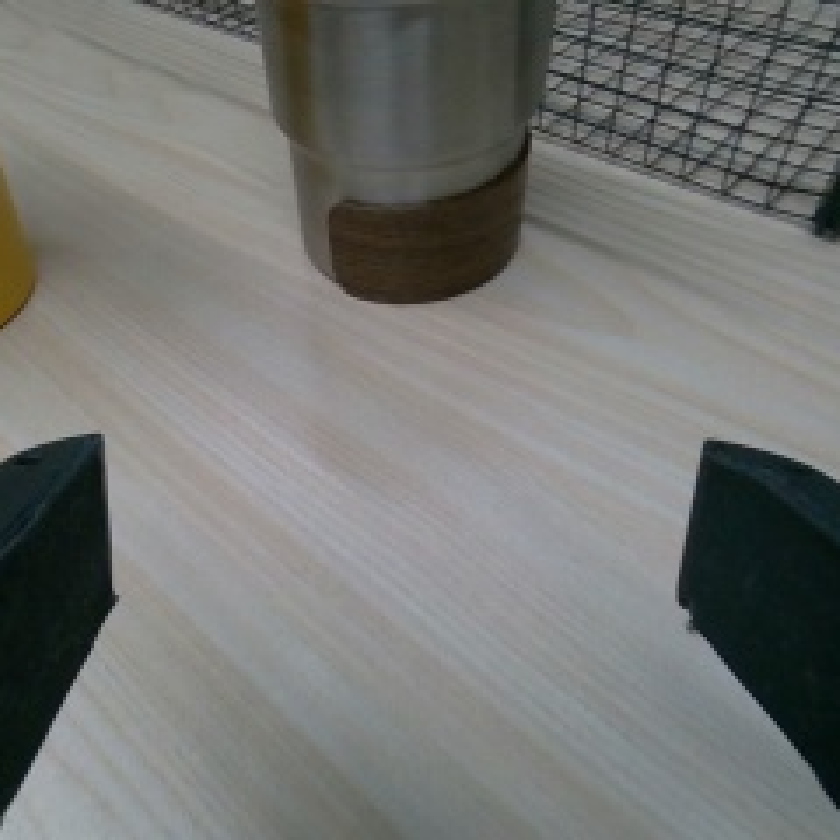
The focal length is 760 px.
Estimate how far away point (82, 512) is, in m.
0.086
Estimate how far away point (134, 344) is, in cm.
21.5
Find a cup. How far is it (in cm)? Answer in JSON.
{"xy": [407, 78], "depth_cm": 16.6}
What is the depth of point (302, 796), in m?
0.132
